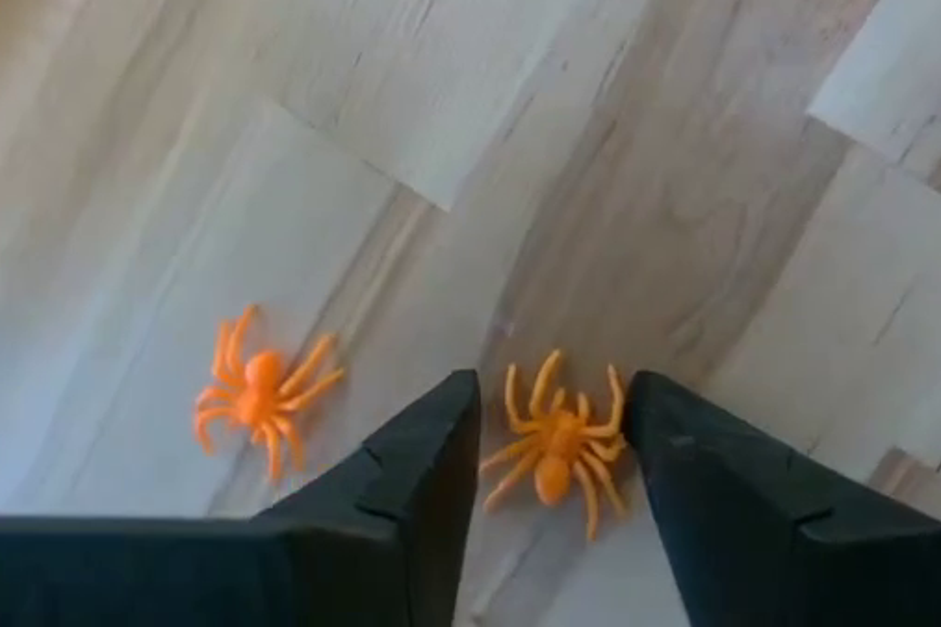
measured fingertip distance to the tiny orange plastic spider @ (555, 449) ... 1.2cm
